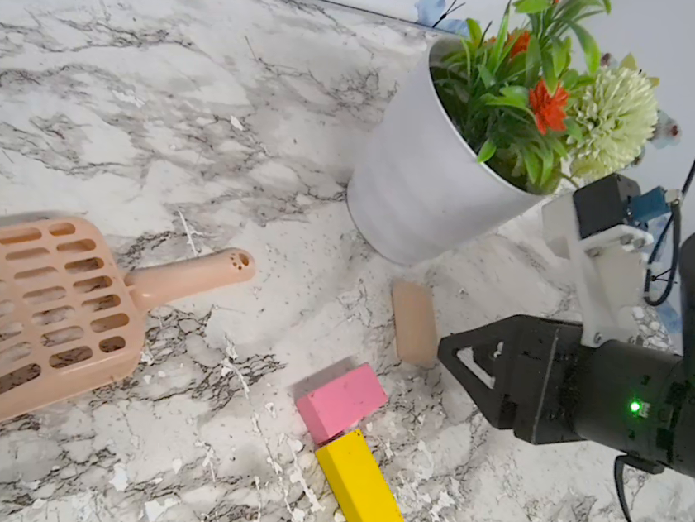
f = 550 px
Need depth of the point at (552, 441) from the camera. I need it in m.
The point at (552, 441) sits about 0.323 meters away.
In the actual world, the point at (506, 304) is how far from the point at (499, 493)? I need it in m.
0.176 meters
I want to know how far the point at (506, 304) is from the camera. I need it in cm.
About 53.9 centimeters from the camera.
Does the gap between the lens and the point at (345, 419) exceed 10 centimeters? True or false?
true
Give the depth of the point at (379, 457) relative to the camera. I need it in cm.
Estimated at 36.3 centimeters.
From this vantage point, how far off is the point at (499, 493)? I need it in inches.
I'd estimate 16.3 inches.
